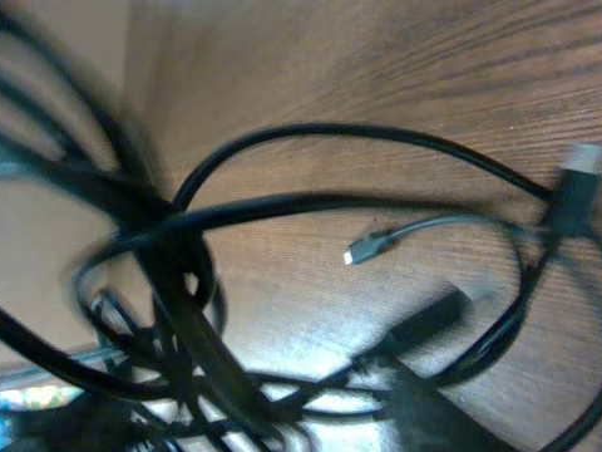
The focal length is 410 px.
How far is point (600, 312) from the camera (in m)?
0.138
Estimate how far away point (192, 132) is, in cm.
47.9
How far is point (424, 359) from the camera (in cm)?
19.5
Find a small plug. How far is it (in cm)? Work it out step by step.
Position in the image: (566, 219)
Opposite edges: (560, 235), (595, 145)
Apparent size = √((595 - 560)² + (235 - 145)²) = 97 px
Real size ≈ 3.4 cm
Depth = focal length × real size / apparent size = 410 × 3.4 / 97 = 14.4 cm
